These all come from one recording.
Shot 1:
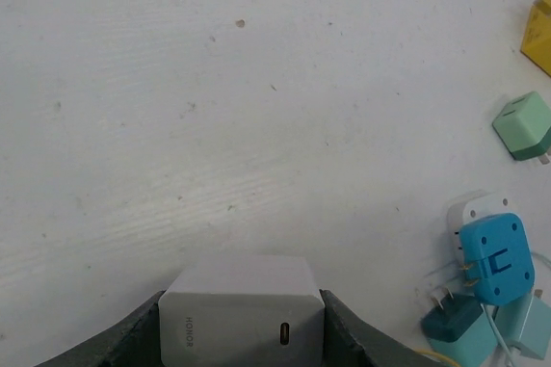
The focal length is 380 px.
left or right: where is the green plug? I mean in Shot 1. right
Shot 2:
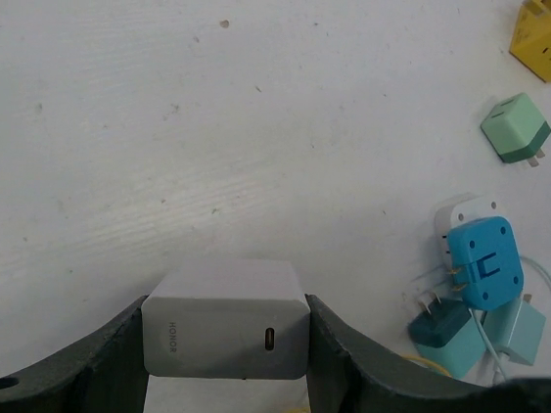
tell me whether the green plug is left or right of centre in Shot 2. right
